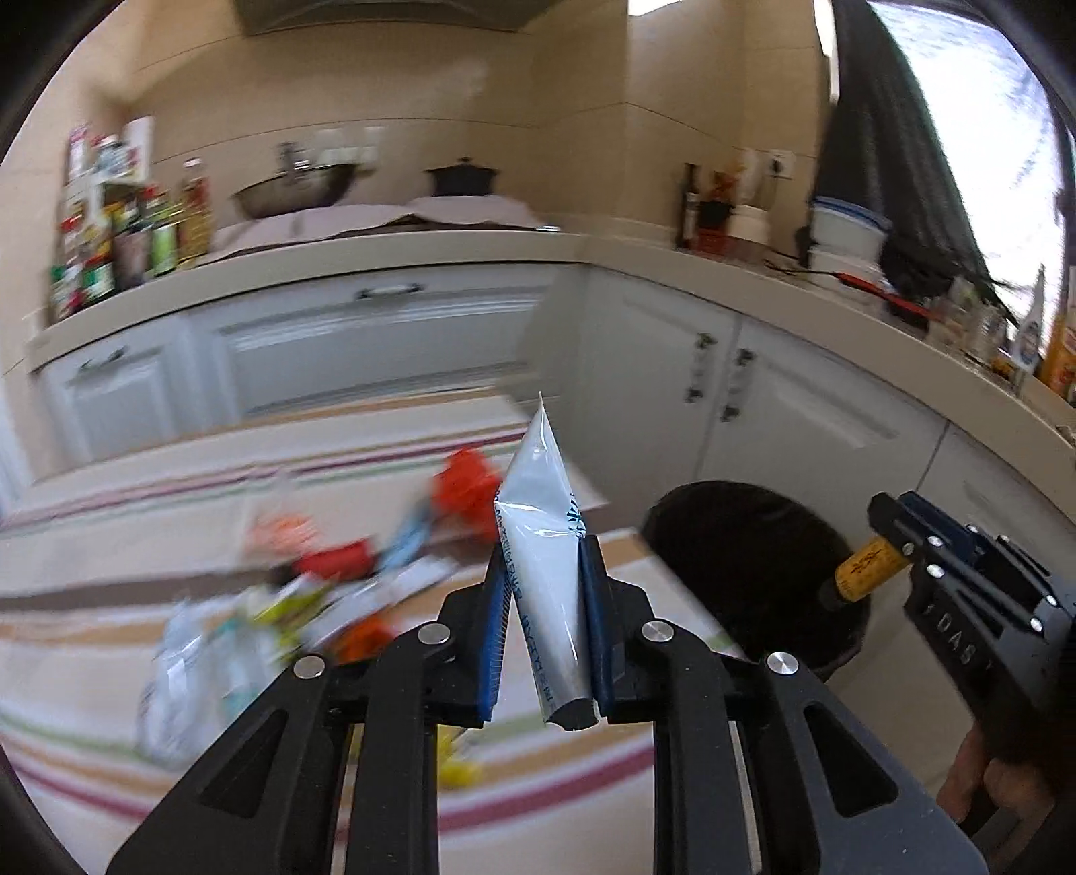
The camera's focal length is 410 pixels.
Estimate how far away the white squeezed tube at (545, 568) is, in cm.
11.0
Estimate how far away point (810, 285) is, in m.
0.71
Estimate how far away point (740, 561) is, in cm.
49.4
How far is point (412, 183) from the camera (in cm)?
100.6
